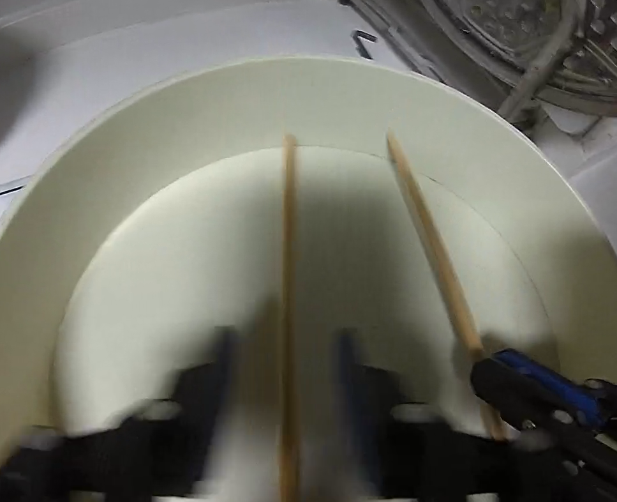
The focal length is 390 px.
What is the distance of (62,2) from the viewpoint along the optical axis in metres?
0.216

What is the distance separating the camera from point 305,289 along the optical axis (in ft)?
0.582

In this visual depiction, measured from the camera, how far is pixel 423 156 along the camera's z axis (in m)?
0.210

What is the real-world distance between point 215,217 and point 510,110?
0.208 meters

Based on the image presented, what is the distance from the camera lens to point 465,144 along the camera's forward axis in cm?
19.5

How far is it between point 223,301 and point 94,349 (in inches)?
2.42

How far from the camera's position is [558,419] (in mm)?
106

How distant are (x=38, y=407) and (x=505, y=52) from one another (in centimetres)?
33.7

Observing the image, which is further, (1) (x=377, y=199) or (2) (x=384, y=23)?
(2) (x=384, y=23)

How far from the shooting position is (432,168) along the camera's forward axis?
0.705 ft

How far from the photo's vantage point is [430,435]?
0.076 m

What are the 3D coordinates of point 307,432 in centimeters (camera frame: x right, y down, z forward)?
(0.0, 7.6, 15.1)

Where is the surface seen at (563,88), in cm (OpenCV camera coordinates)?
(17.0, -10.4, 20.1)

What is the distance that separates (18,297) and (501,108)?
11.65 inches

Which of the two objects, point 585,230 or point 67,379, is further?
point 585,230

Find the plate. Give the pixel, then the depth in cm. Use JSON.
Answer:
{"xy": [221, 98], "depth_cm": 16.2}

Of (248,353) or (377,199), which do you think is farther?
(377,199)

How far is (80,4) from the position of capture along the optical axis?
0.226 meters
